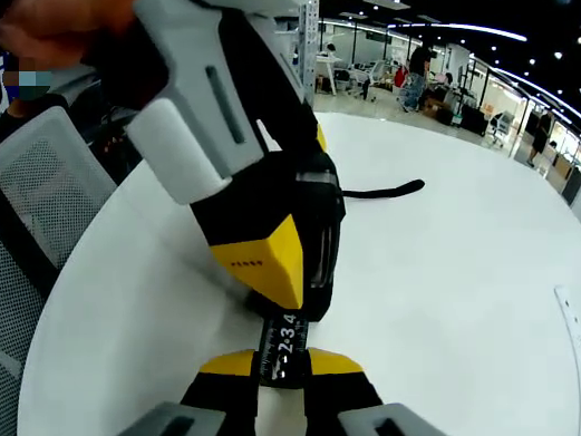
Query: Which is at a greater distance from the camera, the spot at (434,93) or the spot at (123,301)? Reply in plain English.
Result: The spot at (434,93) lies farther out.
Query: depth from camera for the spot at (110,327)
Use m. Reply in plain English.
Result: Depth: 0.120 m.
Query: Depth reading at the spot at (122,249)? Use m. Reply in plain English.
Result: The spot at (122,249) sits about 0.175 m away.
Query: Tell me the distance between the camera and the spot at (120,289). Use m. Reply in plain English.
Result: Looks like 0.145 m.
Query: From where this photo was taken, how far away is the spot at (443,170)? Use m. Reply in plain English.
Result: Around 0.314 m.
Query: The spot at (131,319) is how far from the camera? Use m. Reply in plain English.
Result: 0.127 m from the camera.
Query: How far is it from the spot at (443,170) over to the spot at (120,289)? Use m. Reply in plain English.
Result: It's about 0.434 m.
